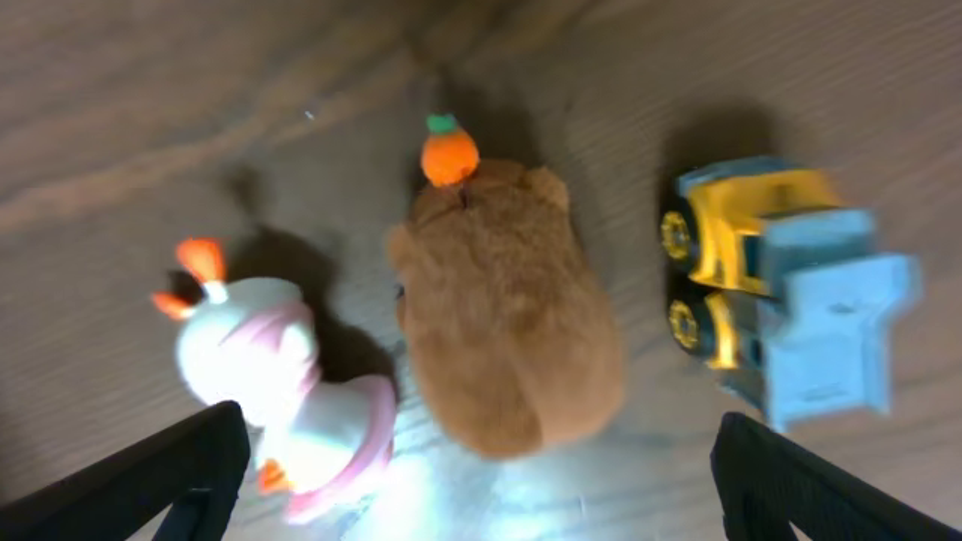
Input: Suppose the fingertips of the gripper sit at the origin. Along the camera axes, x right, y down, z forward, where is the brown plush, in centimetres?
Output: [1.1, -1.6, 6.3]
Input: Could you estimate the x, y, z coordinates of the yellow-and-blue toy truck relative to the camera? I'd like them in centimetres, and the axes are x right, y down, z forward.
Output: [10.8, 1.2, 17.1]
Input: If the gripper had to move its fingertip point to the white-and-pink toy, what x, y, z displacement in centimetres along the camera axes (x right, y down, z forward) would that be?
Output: [-7.8, 1.0, 9.7]
